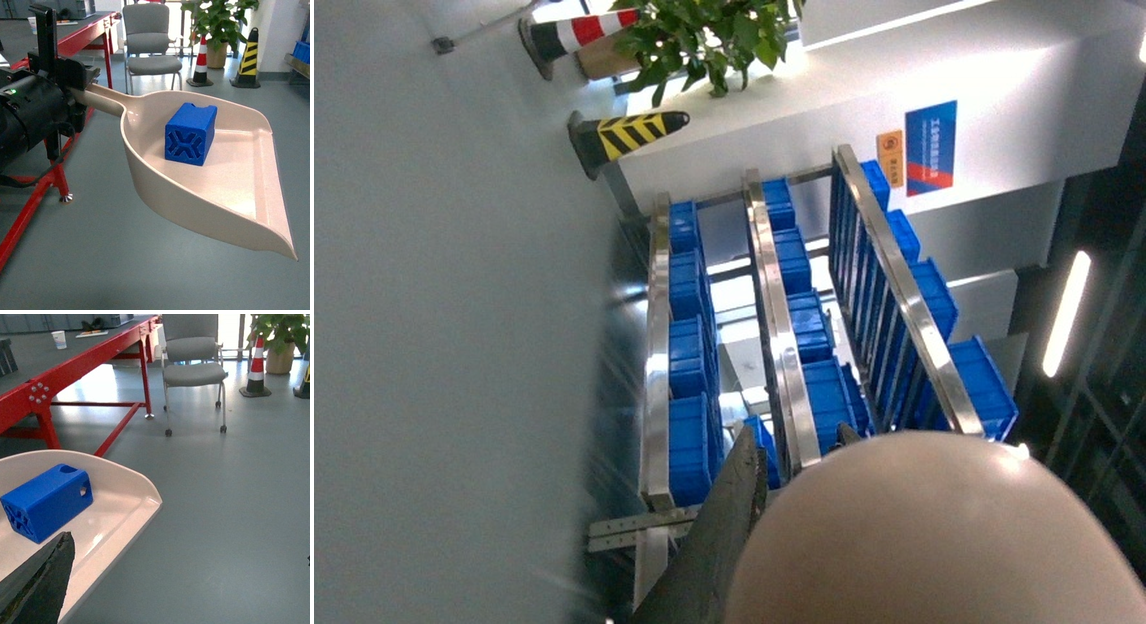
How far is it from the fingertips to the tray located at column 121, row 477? Estimated at 24.3cm.
